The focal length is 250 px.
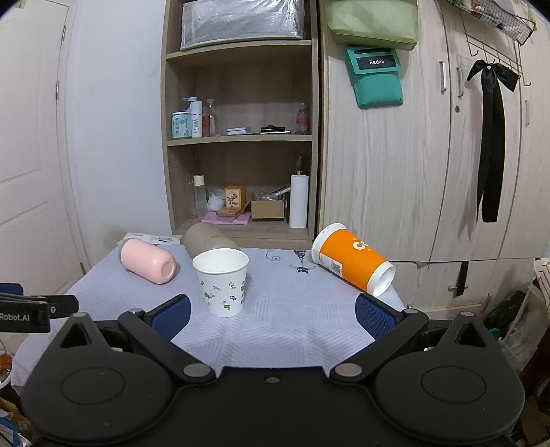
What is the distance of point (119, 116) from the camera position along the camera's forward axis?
104.3cm

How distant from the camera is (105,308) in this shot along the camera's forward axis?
1.104 ft

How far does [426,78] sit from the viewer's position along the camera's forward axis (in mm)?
528

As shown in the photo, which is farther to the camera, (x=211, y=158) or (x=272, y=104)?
(x=211, y=158)

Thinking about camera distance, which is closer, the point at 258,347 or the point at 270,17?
the point at 258,347

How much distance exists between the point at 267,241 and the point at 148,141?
31.94 inches

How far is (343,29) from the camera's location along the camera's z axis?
17.53 inches

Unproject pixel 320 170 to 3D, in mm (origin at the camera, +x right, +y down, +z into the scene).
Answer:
(148, -201, 745)

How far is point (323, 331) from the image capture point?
1.058 ft

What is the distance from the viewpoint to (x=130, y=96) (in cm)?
100.0

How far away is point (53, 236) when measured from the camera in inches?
41.34

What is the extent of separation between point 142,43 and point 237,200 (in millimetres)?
984

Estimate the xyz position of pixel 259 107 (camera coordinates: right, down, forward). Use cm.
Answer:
(-4.6, -52.1, 93.0)

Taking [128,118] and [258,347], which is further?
[128,118]

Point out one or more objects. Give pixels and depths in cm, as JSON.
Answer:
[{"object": "wardrobe", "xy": [430, 165], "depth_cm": 63.0}]

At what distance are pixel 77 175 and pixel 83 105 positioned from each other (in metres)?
0.425

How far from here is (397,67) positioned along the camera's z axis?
49.7 cm

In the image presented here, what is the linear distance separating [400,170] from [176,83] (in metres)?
0.791
